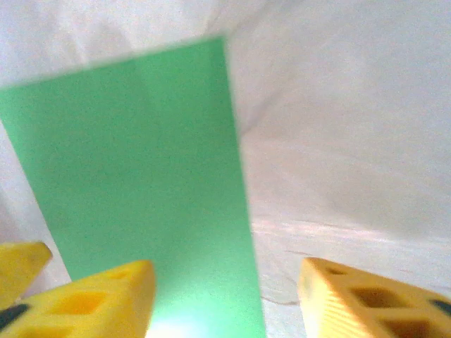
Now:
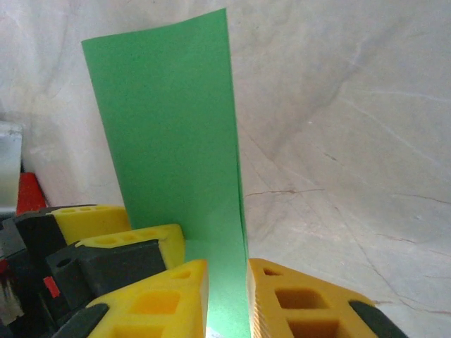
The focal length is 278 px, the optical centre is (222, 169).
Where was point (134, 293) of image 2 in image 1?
on the gripper
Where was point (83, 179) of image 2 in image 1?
[20, 216]
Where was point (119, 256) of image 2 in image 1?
moved
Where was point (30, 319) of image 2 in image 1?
out of view
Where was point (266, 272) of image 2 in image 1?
on the gripper
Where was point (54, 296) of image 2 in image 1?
out of view
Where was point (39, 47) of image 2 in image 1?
out of view
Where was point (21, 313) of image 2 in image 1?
out of view
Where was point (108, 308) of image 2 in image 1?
on the gripper
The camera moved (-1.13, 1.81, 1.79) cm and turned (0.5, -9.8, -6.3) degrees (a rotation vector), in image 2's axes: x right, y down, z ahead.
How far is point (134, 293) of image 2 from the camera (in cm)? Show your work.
Match in image 1: it moves with the camera, so can't triangulate
Estimated depth: about 6.9 cm
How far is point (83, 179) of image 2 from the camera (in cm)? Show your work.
Match in image 1: (20, 216)
Lens distortion: small
Corrected for the turn = (20, 216) rotated by (-0.5, 9.8, 6.3) degrees = (81, 196)
Parallax in y = 196 - 179 = 17 px
Pixels from centre = 196 - 169 = 27 px
Depth = (focal length * move down - pixels from centre * move ahead) / parallax = (278 * 1.81 - 27 * 1.79) / 17 = (503.18 - 48.33) / 17 = 454.85 / 17 = 26.8 cm
